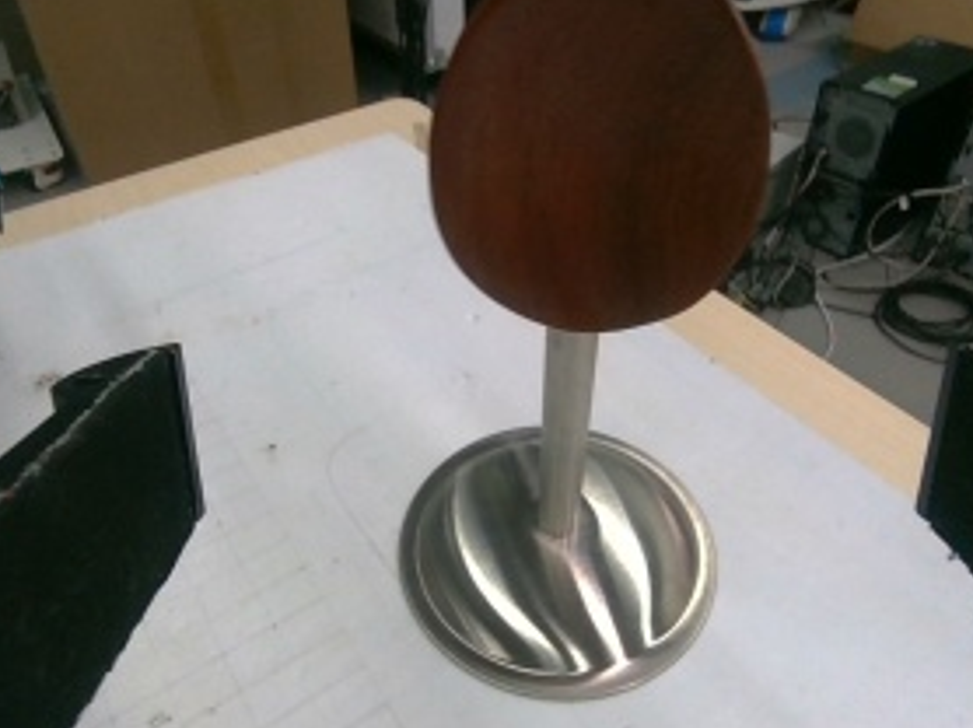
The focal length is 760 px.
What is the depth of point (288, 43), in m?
1.95
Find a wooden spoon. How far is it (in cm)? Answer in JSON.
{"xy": [603, 113], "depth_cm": 15.8}
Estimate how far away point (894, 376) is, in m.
1.36
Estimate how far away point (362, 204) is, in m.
0.61
